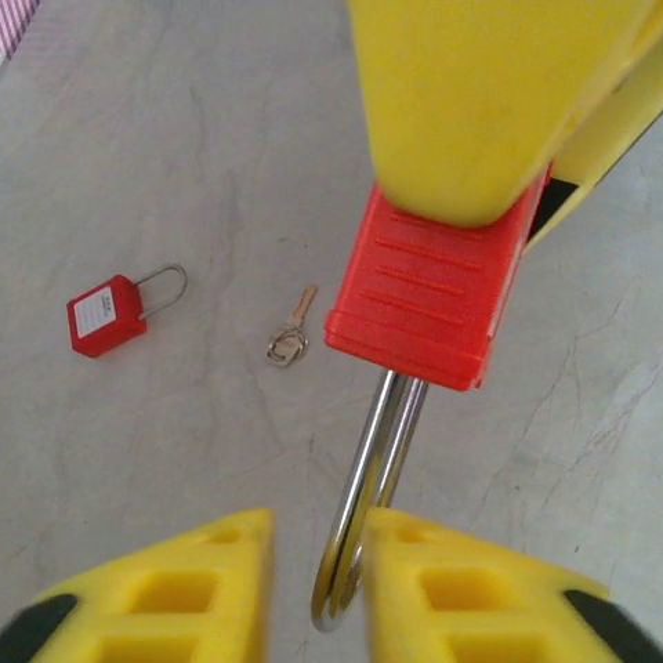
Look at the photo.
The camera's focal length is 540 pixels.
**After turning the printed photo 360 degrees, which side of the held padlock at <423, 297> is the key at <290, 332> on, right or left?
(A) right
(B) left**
(B) left

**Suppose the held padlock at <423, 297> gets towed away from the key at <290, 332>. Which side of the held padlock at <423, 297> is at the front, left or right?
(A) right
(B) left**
(A) right

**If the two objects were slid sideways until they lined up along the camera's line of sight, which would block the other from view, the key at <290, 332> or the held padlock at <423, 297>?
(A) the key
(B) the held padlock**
(B) the held padlock

